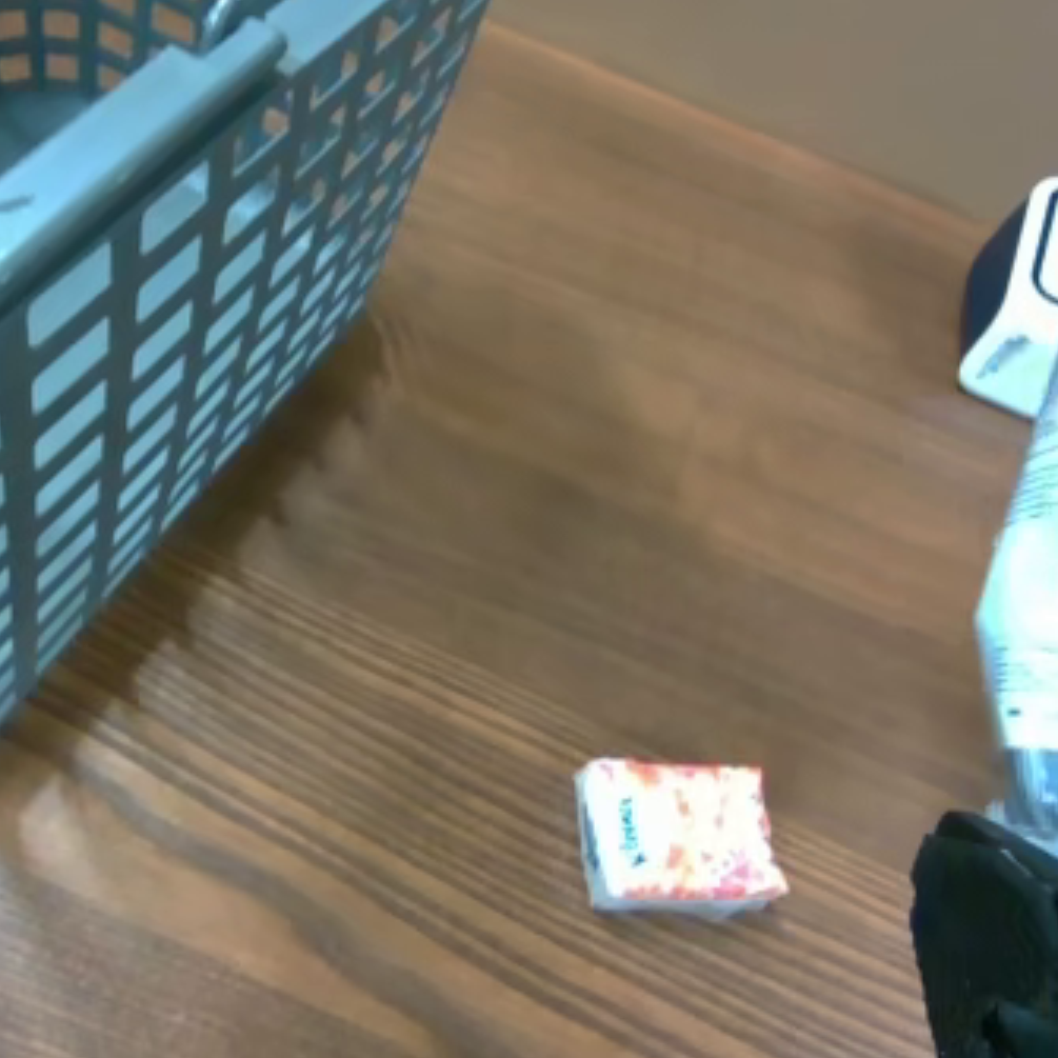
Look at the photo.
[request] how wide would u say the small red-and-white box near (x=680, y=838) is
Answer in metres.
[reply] 0.073 m
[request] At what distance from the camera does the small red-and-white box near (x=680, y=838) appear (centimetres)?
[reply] 39.0 cm
